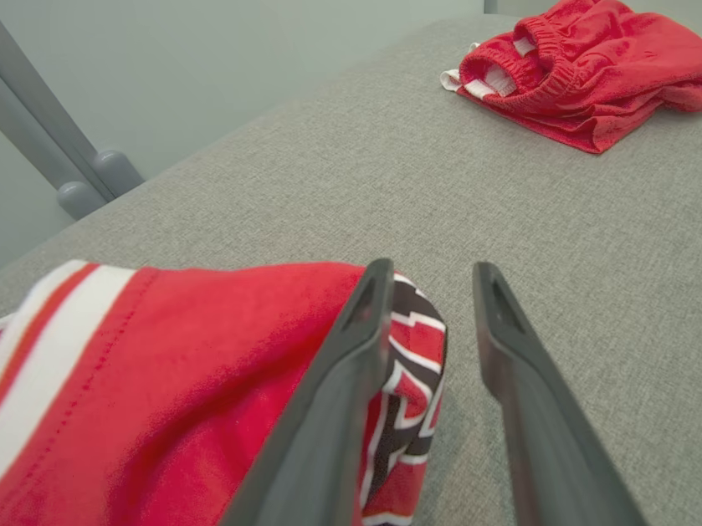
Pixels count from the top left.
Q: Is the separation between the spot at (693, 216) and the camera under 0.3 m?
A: Yes.
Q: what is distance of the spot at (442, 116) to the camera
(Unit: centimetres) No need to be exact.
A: About 29 cm.
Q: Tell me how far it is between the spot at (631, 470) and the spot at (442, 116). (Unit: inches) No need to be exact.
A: Estimated: 10 in.
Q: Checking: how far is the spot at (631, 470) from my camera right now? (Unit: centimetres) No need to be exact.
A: Somewhere near 14 cm.
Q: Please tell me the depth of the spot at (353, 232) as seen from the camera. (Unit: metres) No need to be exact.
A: That's 0.23 m.
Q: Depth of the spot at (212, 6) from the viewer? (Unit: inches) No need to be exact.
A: Close to 22 in.
